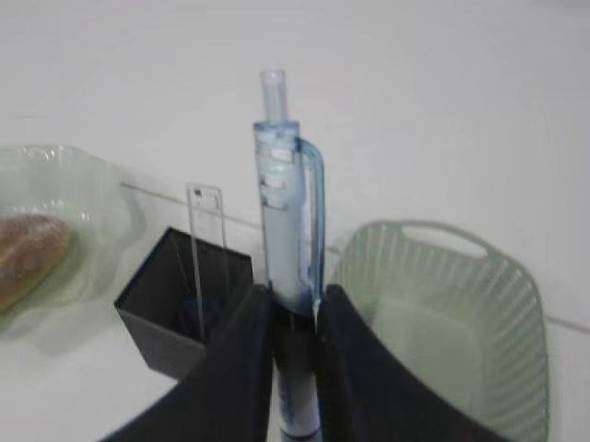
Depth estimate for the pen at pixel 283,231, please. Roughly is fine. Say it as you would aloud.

One hundred seven millimetres

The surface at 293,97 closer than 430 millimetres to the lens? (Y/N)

N

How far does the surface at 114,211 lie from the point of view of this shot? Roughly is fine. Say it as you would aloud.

Four hundred fifty-one millimetres

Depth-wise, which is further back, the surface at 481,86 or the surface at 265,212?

The surface at 481,86

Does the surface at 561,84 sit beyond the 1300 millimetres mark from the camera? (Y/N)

N

